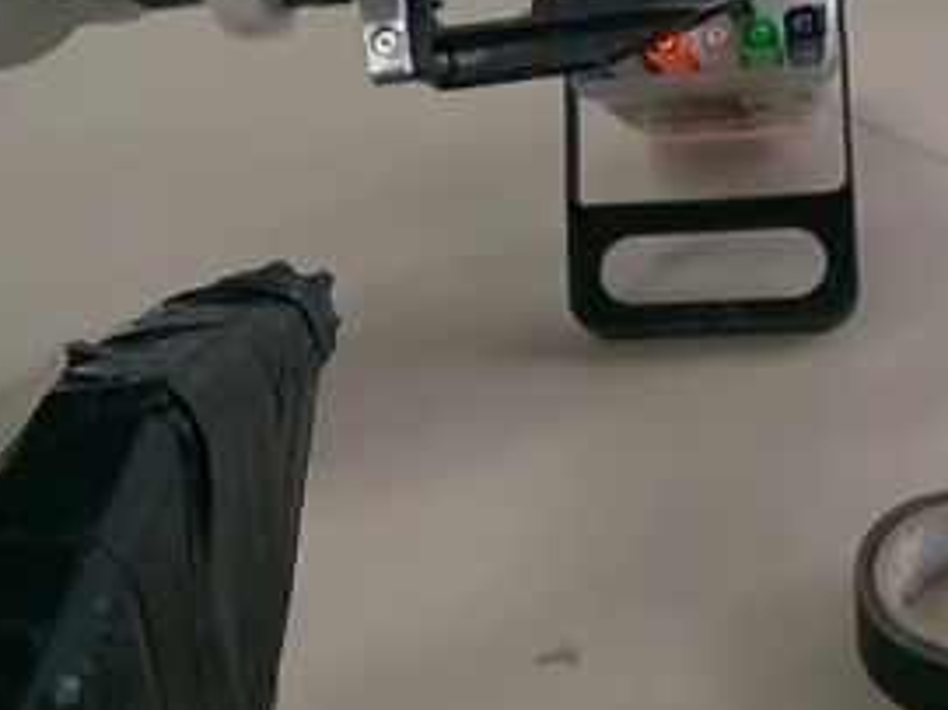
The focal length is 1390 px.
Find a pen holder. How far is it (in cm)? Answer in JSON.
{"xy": [732, 145], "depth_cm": 38.7}
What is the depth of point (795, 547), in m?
0.296
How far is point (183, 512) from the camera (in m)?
0.071
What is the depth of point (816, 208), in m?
0.362
